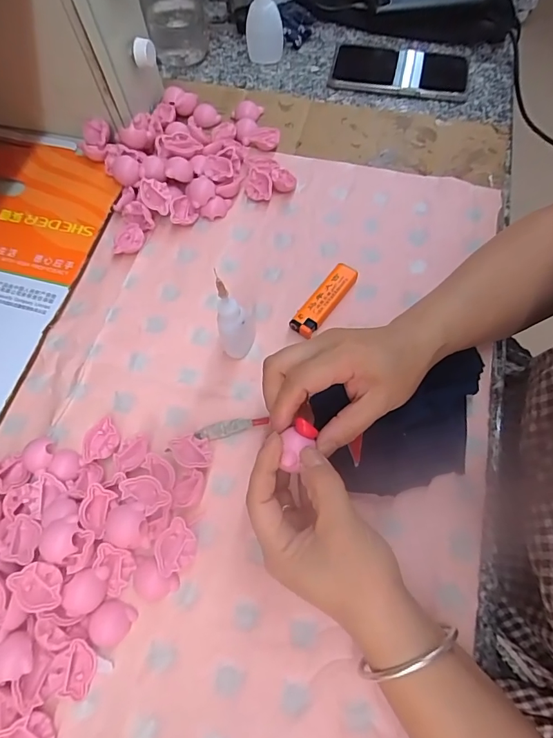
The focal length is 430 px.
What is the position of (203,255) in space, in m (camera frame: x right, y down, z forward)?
(-0.072, -0.112, 0.428)

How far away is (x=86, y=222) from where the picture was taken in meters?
0.429

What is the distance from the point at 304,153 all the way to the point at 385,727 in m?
0.511

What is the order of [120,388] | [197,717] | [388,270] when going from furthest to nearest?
[388,270] > [120,388] > [197,717]

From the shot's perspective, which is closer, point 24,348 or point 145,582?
point 145,582

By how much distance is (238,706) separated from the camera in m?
0.279

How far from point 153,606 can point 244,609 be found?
65 millimetres

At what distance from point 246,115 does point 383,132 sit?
0.155 m

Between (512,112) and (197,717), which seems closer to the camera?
(197,717)

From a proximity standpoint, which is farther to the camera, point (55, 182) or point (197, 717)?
point (55, 182)

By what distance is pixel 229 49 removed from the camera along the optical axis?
55.8cm

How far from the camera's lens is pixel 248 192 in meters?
0.450

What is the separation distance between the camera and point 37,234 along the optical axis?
0.428m

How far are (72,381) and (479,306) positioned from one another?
338mm

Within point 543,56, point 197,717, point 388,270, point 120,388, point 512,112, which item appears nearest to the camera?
point 197,717

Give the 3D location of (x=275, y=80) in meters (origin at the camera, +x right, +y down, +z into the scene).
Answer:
(-0.001, -0.355, 0.534)

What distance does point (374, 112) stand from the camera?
50.0 centimetres

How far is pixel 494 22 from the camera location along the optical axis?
0.534 meters

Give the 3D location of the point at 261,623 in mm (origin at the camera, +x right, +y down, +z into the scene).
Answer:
(-10, 176, 299)

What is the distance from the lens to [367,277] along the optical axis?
1.353 feet

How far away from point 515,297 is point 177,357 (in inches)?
10.92

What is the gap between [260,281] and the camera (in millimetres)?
415

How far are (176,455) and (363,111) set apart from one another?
440mm
